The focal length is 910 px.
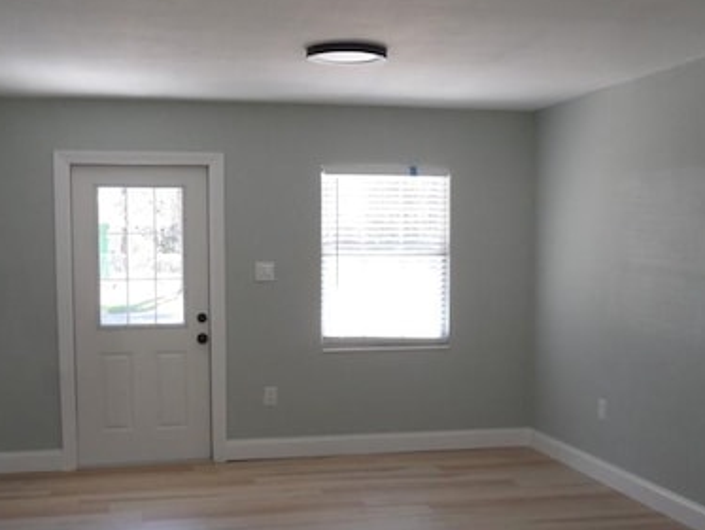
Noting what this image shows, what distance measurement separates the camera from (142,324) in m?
5.90

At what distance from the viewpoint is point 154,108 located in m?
5.83

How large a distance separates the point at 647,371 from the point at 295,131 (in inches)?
106

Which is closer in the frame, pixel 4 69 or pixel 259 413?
pixel 4 69

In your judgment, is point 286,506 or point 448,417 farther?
point 448,417

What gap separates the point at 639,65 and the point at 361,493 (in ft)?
8.99

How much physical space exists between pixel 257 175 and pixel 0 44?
210 centimetres

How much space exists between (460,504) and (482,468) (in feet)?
2.71

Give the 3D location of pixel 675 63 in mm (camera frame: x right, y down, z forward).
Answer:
(1621, -1006, 4612)

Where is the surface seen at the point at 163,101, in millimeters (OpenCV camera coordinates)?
(-1182, -1018, 5801)

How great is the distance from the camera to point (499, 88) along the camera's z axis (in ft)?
17.5

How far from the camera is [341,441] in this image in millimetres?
6094

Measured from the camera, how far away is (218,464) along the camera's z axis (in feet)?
19.3

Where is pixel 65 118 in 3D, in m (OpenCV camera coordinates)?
(-1.78, -0.90, 5.73)

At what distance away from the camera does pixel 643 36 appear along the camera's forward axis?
403 cm

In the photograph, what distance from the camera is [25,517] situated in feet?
15.5

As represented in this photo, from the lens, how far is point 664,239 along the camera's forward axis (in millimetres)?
4801

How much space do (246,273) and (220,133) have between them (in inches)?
35.9

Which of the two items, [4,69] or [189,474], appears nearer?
[4,69]

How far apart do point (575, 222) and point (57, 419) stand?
11.5 ft

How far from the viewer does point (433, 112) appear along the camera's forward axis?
244 inches
